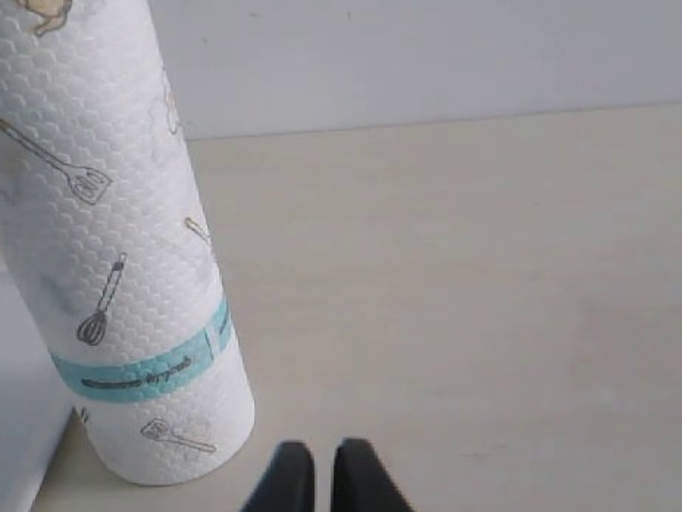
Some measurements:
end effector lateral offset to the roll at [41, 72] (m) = 0.09 left
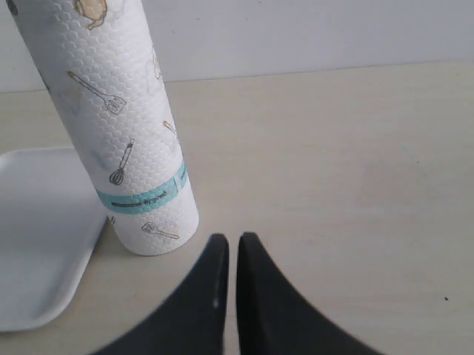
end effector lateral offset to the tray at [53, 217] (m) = 0.19 left
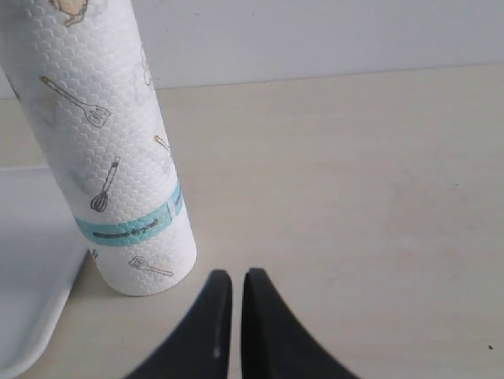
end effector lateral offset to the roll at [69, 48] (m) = 0.09 left
